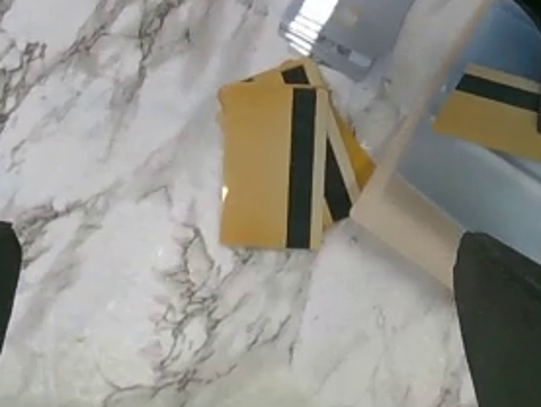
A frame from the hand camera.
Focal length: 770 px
Query: What's the z-distance of pixel (133, 4) from the camera, in cm?
Result: That's 41.5 cm.
Query: What's the z-distance of pixel (454, 169) from the camera, in cm?
Result: Estimated at 40.6 cm.
Query: From this vantage point, how far off is pixel (16, 83), in cm?
Result: The depth is 41.7 cm.
Query: I want to know how far pixel (190, 345) is from pixel (454, 169). Measure in cm.
Result: About 16.9 cm.
